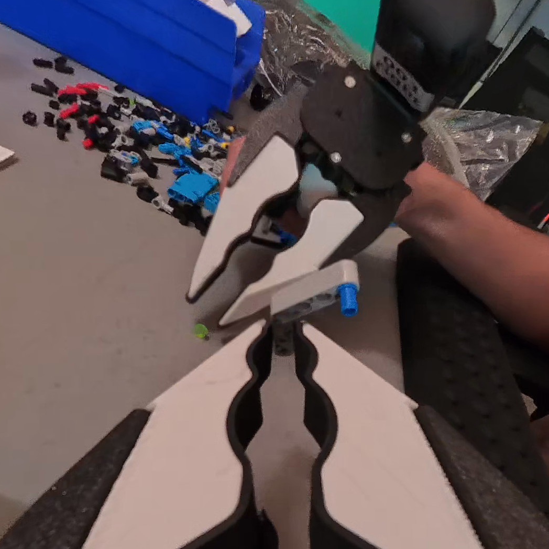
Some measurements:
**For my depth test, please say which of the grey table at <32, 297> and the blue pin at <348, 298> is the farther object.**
The grey table.

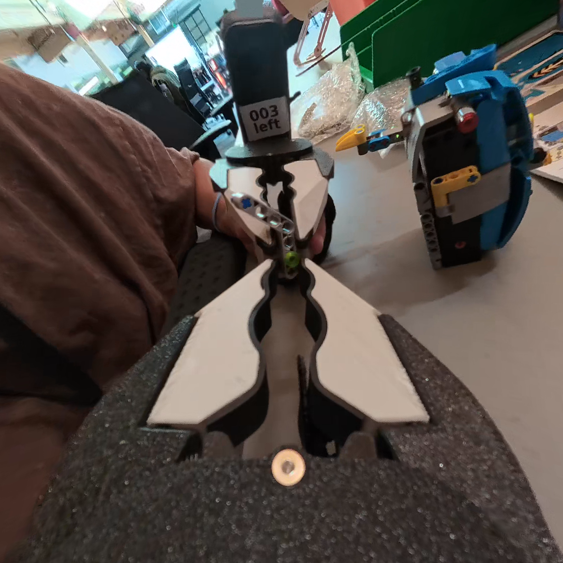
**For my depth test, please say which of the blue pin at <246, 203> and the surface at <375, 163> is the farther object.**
The surface at <375, 163>.

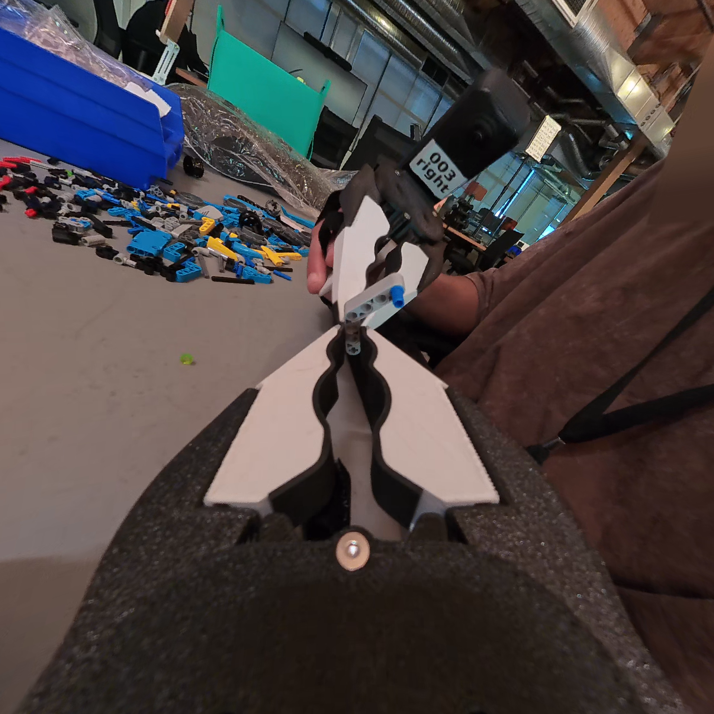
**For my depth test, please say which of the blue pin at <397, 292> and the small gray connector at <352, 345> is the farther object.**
The small gray connector.

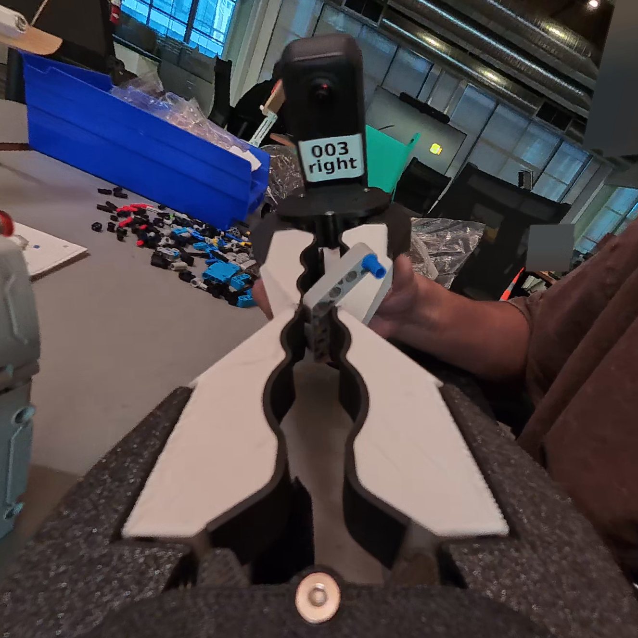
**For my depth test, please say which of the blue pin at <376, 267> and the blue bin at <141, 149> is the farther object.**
The blue bin.

